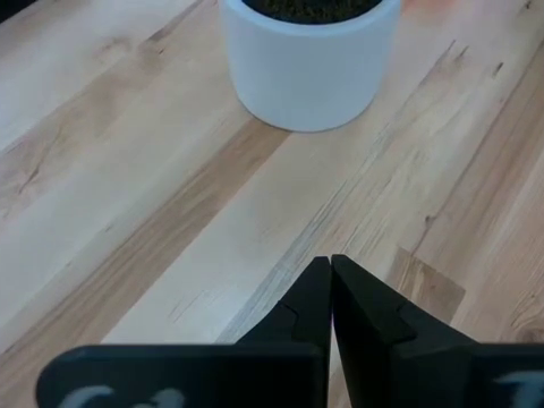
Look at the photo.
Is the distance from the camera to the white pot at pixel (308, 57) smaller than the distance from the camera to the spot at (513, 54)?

yes

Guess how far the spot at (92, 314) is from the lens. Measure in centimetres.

18.5 centimetres

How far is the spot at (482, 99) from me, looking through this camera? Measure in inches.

9.2 inches

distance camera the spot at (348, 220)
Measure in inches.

7.9 inches

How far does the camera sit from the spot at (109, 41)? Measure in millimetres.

267 millimetres

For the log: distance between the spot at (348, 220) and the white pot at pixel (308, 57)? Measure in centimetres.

8.7 centimetres

